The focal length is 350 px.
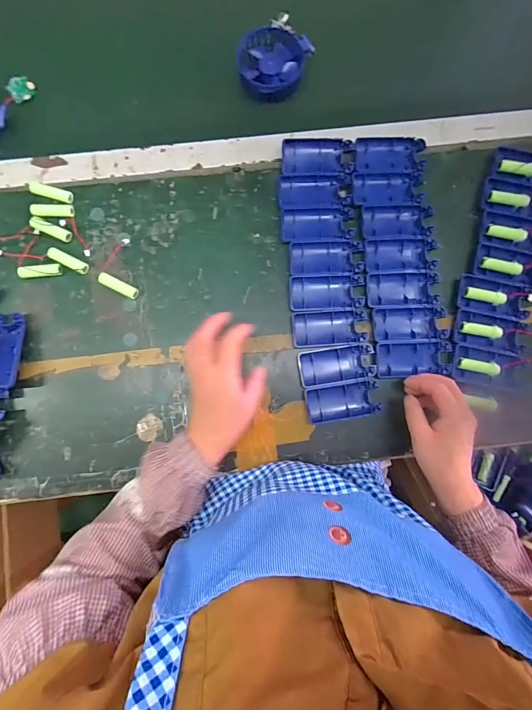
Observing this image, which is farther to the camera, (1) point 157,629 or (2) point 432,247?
(2) point 432,247

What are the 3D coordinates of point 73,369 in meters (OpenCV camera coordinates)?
(-0.244, 0.018, 0.446)

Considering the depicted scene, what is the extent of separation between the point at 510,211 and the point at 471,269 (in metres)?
0.107

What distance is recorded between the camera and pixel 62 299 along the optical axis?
455mm

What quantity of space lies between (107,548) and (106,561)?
0.010 meters

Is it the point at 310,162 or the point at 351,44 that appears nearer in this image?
the point at 310,162

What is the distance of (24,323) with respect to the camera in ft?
1.453

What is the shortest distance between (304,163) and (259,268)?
0.152 metres

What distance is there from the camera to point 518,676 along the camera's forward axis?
0.189 m

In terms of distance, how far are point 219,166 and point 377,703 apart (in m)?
0.534

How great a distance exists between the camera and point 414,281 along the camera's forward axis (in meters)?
0.461

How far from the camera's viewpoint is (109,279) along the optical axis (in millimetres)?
449

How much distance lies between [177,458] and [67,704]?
202 mm

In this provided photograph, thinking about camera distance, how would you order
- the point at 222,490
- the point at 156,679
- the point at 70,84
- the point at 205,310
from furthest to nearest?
the point at 70,84
the point at 205,310
the point at 222,490
the point at 156,679

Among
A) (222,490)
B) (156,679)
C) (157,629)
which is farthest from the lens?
(222,490)

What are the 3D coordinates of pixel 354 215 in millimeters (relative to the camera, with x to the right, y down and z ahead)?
(115, -182, 461)

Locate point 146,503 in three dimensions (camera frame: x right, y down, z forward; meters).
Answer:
(-0.118, 0.147, 0.348)

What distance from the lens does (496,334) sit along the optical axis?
1.453ft

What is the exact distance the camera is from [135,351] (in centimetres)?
45.1

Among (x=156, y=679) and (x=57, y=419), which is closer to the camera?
(x=156, y=679)

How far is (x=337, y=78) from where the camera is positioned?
0.577m

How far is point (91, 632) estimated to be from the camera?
0.275 metres

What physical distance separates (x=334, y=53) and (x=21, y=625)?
0.841 meters
